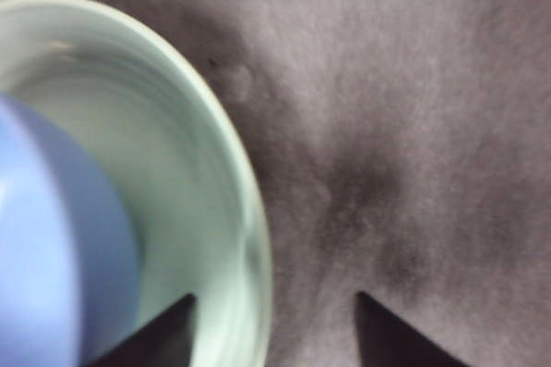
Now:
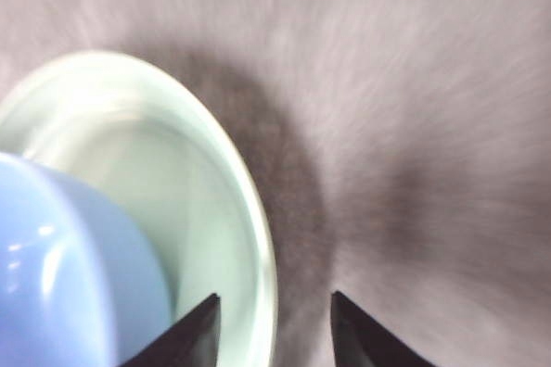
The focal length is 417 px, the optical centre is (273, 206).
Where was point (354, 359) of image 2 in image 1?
on the gripper
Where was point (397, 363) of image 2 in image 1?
on the gripper
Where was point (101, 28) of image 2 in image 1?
out of view
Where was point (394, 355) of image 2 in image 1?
on the gripper
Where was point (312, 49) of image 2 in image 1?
out of view
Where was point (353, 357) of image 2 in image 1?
on the gripper
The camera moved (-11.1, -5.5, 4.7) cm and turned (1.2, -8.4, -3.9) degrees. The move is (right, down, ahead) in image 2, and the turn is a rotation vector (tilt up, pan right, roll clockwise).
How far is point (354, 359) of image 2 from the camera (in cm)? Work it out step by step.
In image 1: it moves with the camera, so can't triangulate
Depth by eye ≈ 9.6 cm
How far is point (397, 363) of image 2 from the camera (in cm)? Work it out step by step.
In image 1: it moves with the camera, so can't triangulate
Depth by eye ≈ 8.2 cm
